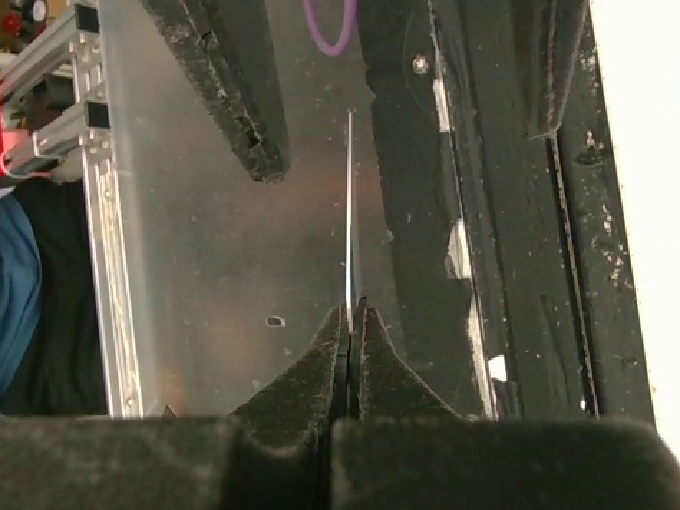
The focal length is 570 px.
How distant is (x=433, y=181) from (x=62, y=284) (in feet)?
2.453

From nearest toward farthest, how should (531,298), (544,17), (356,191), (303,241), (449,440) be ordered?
(449,440) → (544,17) → (531,298) → (356,191) → (303,241)

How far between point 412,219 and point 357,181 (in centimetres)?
5.8

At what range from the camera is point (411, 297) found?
15.38 inches

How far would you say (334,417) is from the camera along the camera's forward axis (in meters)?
0.081

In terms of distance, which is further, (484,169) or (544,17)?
(484,169)

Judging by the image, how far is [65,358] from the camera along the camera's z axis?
921 mm

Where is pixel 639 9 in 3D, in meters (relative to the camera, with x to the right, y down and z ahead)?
(0.157, -0.129, 0.280)

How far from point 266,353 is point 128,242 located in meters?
0.257

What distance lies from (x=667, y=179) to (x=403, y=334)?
0.645 ft

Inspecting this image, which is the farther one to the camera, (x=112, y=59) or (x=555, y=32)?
(x=112, y=59)

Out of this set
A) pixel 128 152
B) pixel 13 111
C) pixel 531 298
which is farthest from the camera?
pixel 13 111

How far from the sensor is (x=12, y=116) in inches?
34.17

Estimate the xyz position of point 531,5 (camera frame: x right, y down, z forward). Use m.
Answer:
(0.031, -0.041, 0.088)

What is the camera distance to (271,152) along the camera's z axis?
110mm

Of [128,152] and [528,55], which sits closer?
[528,55]

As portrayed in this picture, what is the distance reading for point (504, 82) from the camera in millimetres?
336

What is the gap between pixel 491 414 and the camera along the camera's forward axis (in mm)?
354

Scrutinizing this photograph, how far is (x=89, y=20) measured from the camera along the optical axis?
675mm

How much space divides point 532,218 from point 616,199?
0.162 feet

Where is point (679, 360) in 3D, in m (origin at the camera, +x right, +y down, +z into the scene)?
(0.175, 0.055, 0.278)

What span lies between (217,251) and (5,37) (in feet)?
5.597

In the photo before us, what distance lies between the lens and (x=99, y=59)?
681 millimetres
